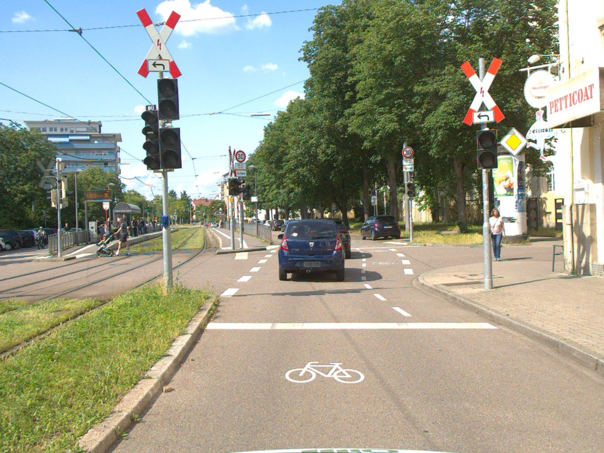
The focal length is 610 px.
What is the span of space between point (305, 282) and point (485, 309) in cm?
550

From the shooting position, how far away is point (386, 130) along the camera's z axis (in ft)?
102

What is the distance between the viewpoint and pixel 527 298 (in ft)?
34.3

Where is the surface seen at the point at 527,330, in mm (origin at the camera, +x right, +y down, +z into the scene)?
(3135, 1383, 8415)

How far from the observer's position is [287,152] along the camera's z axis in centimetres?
5628

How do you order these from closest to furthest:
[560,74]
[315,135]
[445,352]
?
[445,352] < [560,74] < [315,135]

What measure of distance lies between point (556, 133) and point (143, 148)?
9.53 meters

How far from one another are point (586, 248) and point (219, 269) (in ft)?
33.6

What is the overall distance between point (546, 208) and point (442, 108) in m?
20.4

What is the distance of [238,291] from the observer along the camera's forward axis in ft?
42.9

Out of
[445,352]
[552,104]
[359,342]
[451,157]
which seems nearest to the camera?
[445,352]

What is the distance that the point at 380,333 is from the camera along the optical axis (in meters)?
8.12

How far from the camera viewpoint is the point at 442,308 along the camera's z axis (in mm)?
10580

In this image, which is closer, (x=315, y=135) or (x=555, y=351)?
(x=555, y=351)

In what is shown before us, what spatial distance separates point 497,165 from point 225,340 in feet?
75.0

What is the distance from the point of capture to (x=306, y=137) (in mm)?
45417

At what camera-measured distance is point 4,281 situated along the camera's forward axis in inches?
698

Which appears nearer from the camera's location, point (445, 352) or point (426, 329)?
point (445, 352)

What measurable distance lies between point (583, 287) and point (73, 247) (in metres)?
32.0

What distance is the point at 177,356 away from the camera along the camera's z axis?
6391 millimetres

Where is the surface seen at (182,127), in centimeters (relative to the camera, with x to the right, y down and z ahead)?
(-227, -178, 1162)

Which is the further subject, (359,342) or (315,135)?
(315,135)

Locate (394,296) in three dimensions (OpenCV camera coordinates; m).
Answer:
(1.85, 1.33, 12.12)
